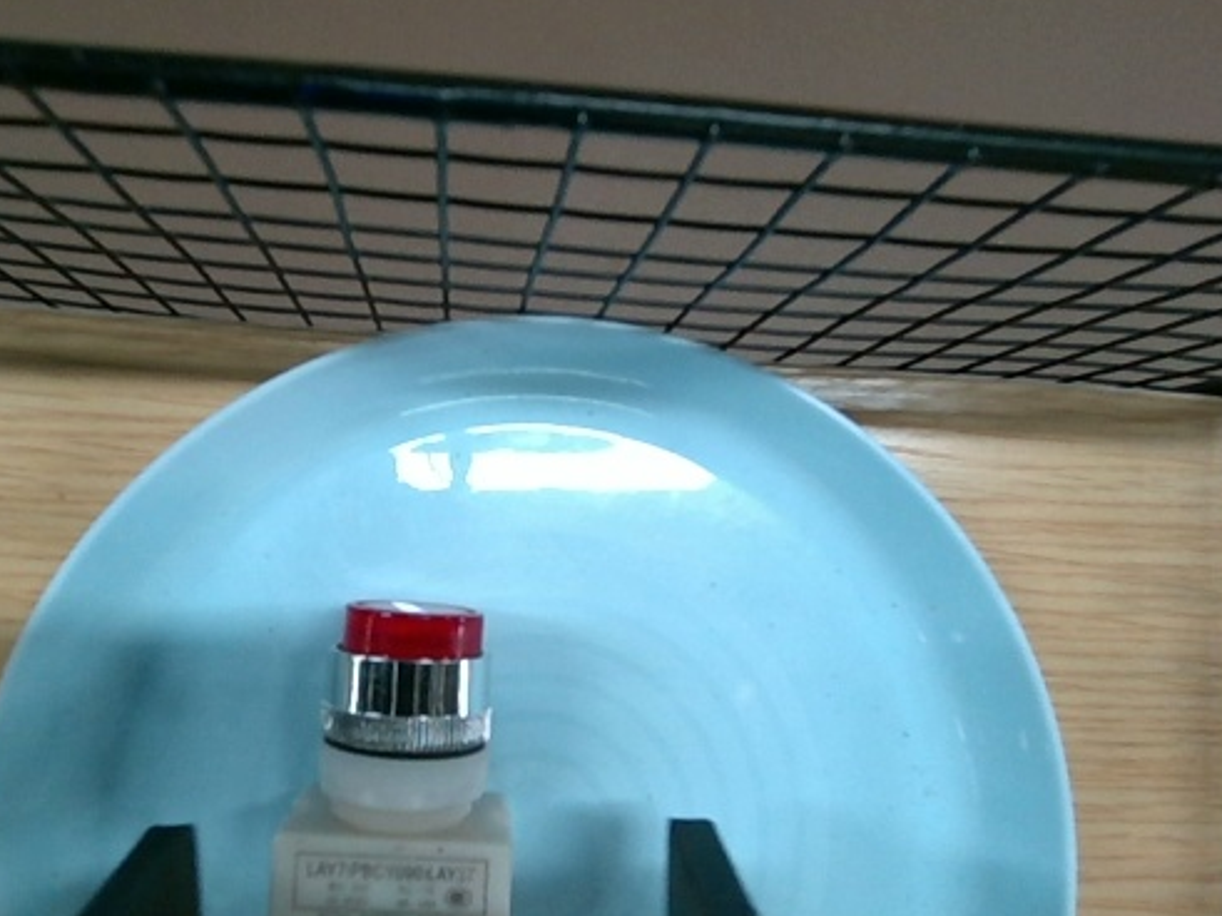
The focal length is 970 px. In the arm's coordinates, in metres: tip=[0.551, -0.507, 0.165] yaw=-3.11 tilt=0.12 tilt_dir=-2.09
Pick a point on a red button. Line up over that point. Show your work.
Red button: pixel (401, 847)
Where the gripper would land: (435, 858)
Offset right in the picture ~ -0.005 m
Offset up in the picture ~ 0.008 m
Picture right, in the arm's axes = (cos(yaw), sin(yaw)) = (cos(-3.11), sin(-3.11)) = (-1.000, -0.032)
Picture up, in the arm's axes = (-sin(yaw), cos(yaw)) = (0.032, -1.000)
Move = offset right * picture right + offset up * picture up = -0.005 * (-1.000, -0.032) + 0.008 * (0.032, -1.000) = (0.005, -0.008) m
Target = tip + move = (0.551, -0.507) + (0.005, -0.008) = (0.556, -0.515) m
Length of the move = sqrt(0.005**2 + (-0.008)**2) = 0.009 m
Lined up before moving (within 0.02 m)? 0.009 < 0.02, so yes
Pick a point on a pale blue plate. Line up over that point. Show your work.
Pale blue plate: pixel (812, 708)
Where the gripper would land: (435, 858)
Offset right in the picture ~ 0.071 m
Offset up in the picture ~ 0.021 m
Picture right, in the arm's axes = (cos(yaw), sin(yaw)) = (cos(-3.11), sin(-3.11)) = (-1.000, -0.032)
Picture up, in the arm's axes = (-sin(yaw), cos(yaw)) = (0.032, -1.000)
Move = offset right * picture right + offset up * picture up = 0.071 * (-1.000, -0.032) + 0.021 * (0.032, -1.000) = (-0.070, -0.023) m
Target = tip + move = (0.551, -0.507) + (-0.070, -0.023) = (0.481, -0.530) m
Length of the move = sqrt((-0.070)**2 + (-0.023)**2) = 0.074 m
Lined up before moving (within 0.02 m)? 0.074 >= 0.02, so no
